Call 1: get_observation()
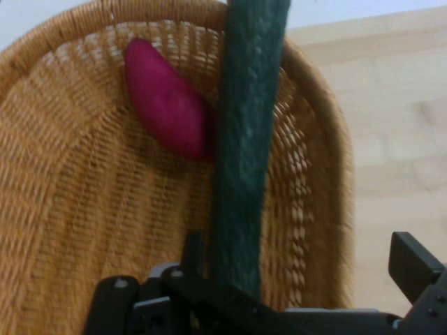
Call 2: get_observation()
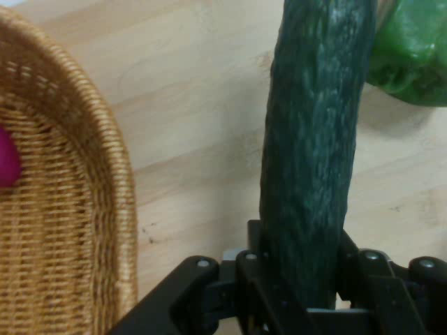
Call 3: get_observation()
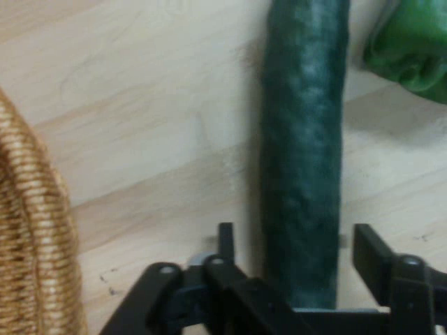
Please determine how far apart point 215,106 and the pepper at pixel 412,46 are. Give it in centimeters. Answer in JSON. {"result_cm": 9.6}
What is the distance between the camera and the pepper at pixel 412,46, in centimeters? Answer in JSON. {"result_cm": 17.3}
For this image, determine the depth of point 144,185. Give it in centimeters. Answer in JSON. {"result_cm": 22.1}
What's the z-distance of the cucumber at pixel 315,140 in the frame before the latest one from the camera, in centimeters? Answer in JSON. {"result_cm": 14.0}
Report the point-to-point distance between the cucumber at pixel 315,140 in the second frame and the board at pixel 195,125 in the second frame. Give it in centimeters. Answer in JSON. {"result_cm": 15.4}
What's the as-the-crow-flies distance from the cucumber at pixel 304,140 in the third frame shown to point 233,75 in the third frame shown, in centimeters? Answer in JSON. {"result_cm": 6.4}
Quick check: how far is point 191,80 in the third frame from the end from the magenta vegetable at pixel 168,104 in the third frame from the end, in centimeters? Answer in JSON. {"result_cm": 5.9}
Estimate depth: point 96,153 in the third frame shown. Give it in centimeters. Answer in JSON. {"result_cm": 22.2}
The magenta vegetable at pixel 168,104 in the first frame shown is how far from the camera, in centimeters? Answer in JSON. {"result_cm": 30.4}
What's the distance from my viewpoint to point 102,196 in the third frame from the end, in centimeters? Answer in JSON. {"result_cm": 32.8}
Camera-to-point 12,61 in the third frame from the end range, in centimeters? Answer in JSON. {"result_cm": 29.8}
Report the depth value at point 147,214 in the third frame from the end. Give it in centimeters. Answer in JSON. {"result_cm": 32.3}
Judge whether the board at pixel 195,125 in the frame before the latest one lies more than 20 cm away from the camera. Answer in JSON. {"result": true}
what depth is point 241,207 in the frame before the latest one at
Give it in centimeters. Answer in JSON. {"result_cm": 27.9}
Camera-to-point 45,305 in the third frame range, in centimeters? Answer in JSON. {"result_cm": 14.3}
